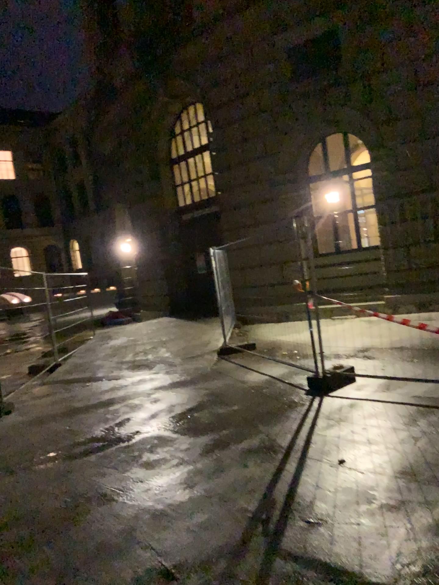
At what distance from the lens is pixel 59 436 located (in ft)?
16.2

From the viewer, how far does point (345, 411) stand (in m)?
4.57

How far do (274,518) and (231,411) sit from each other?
218cm

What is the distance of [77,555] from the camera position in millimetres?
2688

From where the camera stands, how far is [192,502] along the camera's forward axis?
3121 mm

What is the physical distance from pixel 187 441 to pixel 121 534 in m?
1.47

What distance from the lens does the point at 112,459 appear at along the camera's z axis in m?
4.08

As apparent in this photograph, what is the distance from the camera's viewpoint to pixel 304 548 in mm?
2494

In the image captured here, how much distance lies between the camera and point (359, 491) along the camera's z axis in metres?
3.03

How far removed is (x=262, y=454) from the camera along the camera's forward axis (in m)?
3.80

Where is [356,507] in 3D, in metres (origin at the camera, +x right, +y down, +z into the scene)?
(0.80, 1.29, 2.84)

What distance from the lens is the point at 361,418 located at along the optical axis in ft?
14.2

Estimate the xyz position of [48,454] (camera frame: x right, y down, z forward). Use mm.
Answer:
(-1542, 1527, 4414)

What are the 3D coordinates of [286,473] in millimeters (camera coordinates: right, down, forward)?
(472, 1310, 3416)
